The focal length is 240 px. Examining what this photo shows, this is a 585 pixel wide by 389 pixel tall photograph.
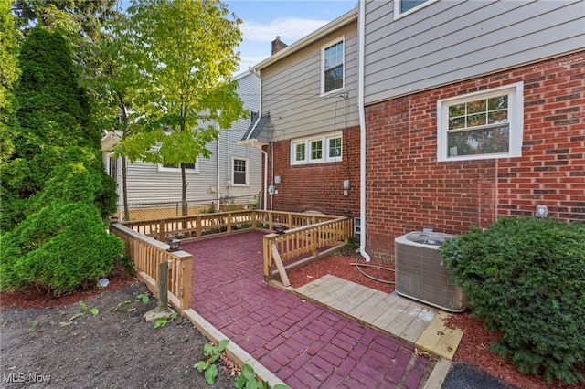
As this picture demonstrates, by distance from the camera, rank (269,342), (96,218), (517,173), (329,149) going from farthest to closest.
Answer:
(329,149) > (96,218) > (517,173) > (269,342)

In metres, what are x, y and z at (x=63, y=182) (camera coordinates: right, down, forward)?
(-3.66, -0.20, 3.89)

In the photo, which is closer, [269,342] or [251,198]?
[269,342]

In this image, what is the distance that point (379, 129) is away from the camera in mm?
4996

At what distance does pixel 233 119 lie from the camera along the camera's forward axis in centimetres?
703

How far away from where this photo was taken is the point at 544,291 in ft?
6.44

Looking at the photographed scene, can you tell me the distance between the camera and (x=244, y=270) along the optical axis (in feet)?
15.5

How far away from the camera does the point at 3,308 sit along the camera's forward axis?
11.1 feet

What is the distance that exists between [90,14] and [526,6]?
43.5 feet

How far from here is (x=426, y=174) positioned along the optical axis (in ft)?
14.2

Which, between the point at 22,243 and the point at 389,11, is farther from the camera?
the point at 389,11

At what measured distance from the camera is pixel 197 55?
249 inches

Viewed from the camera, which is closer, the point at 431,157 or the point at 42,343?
the point at 42,343

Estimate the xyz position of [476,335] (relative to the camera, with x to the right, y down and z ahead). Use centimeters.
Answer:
(201, 154, 266)

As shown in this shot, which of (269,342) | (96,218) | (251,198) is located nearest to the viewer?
(269,342)

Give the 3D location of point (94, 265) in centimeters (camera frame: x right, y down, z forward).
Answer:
(-308, 110, 379)

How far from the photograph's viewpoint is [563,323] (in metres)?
1.86

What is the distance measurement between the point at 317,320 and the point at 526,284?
6.86 ft

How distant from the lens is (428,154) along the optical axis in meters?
4.31

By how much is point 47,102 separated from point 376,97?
19.1 ft

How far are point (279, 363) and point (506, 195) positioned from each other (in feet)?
12.5

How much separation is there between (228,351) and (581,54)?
545 centimetres

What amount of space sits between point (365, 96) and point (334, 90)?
1692mm
